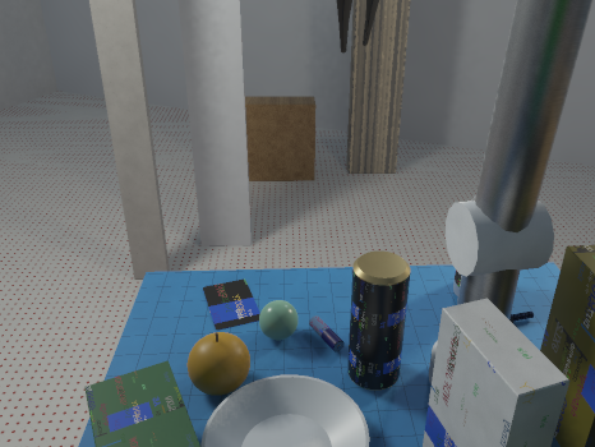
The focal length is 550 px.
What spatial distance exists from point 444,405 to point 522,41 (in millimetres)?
268

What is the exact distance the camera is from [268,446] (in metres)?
0.493

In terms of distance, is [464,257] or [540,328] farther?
[540,328]

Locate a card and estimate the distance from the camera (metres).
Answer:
(231, 304), 0.673 metres

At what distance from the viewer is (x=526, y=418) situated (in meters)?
0.332

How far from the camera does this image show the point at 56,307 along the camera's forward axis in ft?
6.899

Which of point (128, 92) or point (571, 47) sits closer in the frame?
point (571, 47)

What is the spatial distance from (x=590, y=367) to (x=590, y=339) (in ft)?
0.075

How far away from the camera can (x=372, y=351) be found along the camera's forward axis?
52.3 cm

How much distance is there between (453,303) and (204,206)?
179.2 cm

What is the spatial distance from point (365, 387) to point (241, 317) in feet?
0.577

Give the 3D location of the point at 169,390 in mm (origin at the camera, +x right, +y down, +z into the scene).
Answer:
(-102, 133, 459)

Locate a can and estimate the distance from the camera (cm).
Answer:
[377,319], 50.3 cm

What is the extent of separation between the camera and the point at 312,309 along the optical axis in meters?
0.663

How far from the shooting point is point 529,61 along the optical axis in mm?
366

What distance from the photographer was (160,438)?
41.8cm

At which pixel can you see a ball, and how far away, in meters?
(278, 319), 0.593 meters

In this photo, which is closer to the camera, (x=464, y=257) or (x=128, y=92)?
(x=464, y=257)

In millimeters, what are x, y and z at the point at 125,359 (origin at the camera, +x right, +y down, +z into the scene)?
(-177, 140, 597)

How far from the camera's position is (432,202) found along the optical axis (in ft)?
9.243
